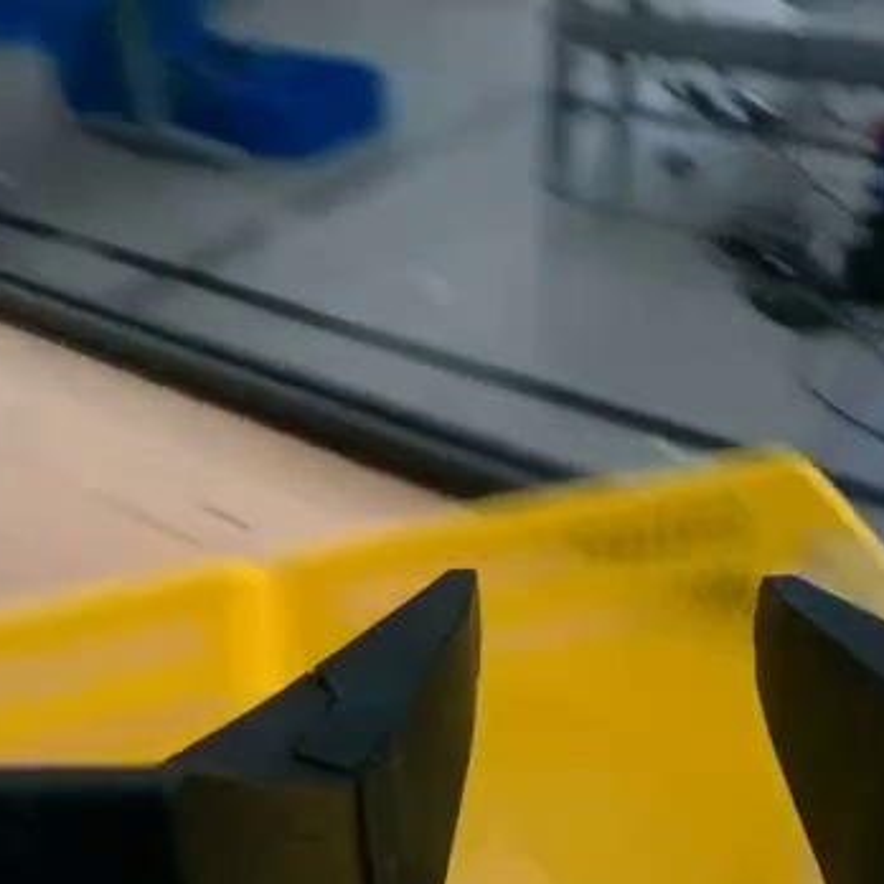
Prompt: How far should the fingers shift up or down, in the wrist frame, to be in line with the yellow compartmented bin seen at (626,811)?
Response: down by 108 millimetres

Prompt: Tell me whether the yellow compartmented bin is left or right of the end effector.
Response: right

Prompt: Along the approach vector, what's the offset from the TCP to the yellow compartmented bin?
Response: approximately 75 millimetres

